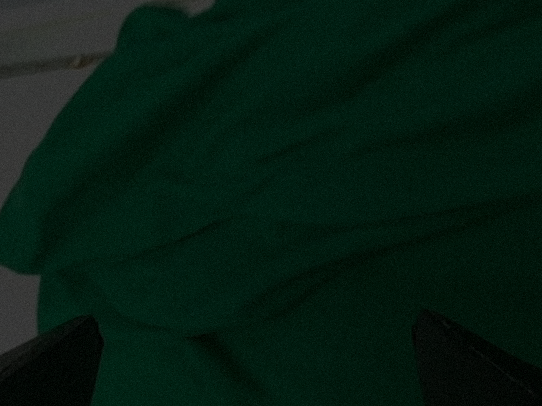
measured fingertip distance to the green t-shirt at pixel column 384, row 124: 3.8 in.
